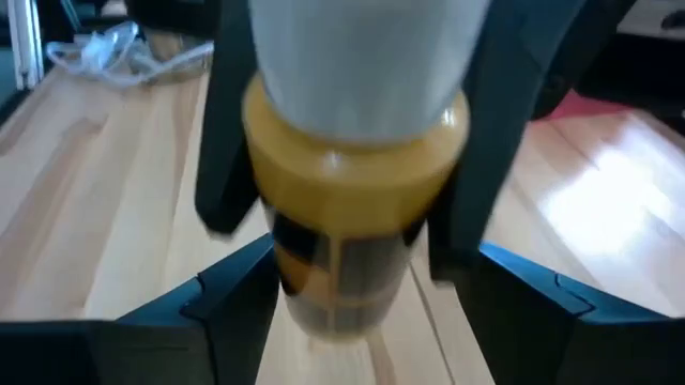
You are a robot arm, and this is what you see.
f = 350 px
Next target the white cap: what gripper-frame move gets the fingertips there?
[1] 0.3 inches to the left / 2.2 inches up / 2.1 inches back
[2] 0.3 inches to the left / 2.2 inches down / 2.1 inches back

1

